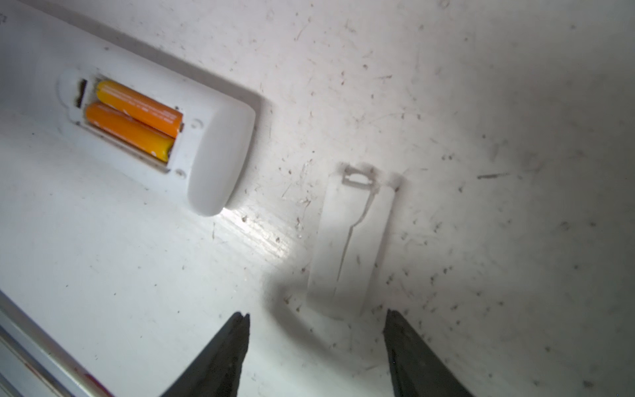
In a left-to-right mirrored copy of this picture, which half holds the batteries at (134, 120): left or right?
Right
Which side of the image, right or left, is farther from the remote control at (212, 154)?
Right
